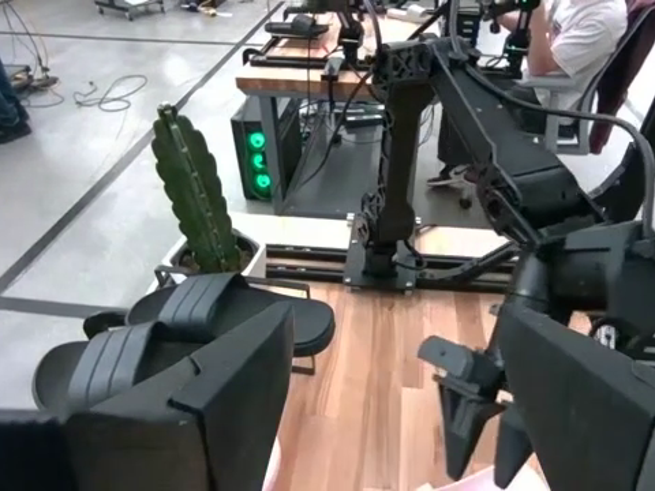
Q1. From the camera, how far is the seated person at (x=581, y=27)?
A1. Roughly 1.62 metres from the viewpoint.

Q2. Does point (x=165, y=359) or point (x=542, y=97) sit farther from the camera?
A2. Point (x=542, y=97), it's more distant.

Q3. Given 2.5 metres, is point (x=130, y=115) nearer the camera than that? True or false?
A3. False

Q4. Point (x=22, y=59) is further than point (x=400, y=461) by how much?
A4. I'd say 3.80 metres.

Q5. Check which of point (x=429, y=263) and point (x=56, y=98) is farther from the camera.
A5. The farther one is point (x=56, y=98).

